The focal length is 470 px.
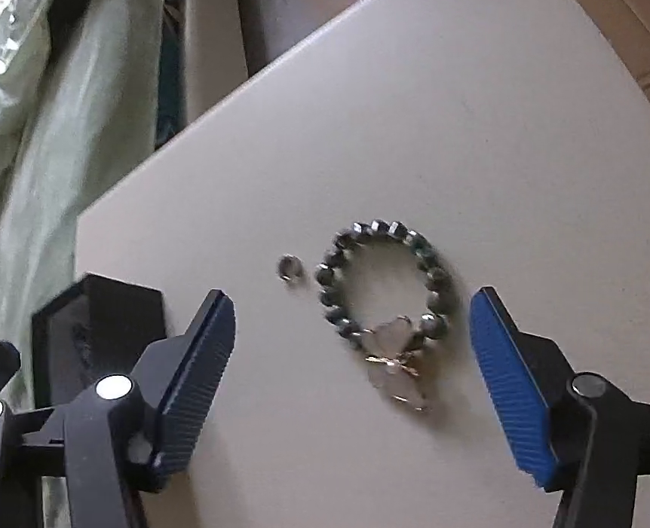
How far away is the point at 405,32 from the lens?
0.721 feet

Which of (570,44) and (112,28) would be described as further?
(112,28)

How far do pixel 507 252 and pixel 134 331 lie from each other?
0.725 ft

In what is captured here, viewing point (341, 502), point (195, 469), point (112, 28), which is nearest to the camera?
point (341, 502)

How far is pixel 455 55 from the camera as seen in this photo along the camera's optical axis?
19.9 centimetres

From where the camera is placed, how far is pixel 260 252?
0.256m

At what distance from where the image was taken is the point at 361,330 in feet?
0.676

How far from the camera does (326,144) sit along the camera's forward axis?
0.790ft

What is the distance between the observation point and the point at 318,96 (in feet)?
0.823

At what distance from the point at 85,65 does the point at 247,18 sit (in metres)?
0.659

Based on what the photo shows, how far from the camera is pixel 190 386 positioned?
88 millimetres

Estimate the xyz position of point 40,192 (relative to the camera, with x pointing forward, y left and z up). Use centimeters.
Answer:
(51.0, 36.7, 7.5)

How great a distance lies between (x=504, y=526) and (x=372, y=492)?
0.061 m

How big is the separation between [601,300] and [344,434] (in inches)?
4.84

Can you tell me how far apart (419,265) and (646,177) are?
0.325ft

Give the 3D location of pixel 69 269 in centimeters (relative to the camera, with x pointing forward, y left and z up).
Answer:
(41.3, 25.3, -1.5)

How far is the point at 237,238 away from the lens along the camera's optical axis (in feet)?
0.881

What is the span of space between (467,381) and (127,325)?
0.661ft

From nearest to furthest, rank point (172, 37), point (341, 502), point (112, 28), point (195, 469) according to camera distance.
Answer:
point (341, 502) < point (195, 469) < point (112, 28) < point (172, 37)

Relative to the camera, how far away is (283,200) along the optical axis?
0.252 meters

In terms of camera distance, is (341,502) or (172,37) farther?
(172,37)

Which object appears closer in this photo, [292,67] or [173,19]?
[292,67]

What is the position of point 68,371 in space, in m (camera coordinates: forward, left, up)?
(0.312, 0.195, -0.091)
